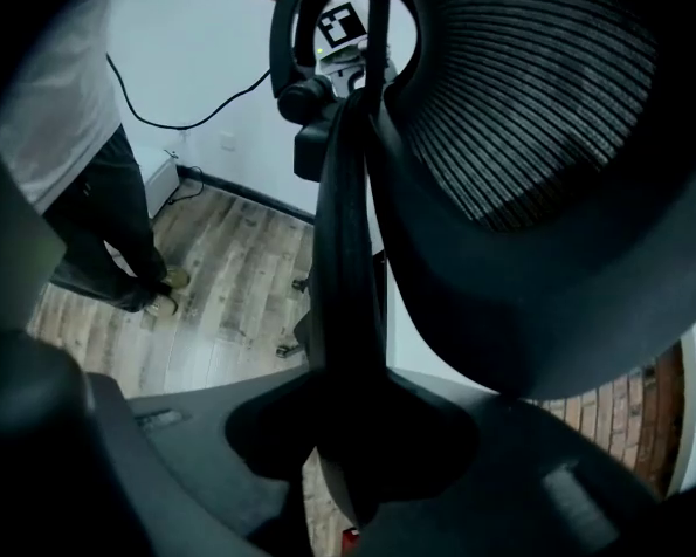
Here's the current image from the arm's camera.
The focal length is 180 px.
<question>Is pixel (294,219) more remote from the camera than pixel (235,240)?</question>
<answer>yes</answer>
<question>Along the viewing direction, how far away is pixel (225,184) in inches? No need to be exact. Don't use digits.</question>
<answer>thirty-nine inches</answer>
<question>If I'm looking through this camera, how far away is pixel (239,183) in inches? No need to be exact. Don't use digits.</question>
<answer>forty inches</answer>
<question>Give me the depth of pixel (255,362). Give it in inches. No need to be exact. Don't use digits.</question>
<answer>thirty-four inches</answer>
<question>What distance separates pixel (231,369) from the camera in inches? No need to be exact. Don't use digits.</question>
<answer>thirty-one inches</answer>
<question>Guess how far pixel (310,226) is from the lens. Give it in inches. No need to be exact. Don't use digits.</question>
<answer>fifty-two inches</answer>
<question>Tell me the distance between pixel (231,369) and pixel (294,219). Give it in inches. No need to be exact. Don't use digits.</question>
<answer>forty-two inches</answer>
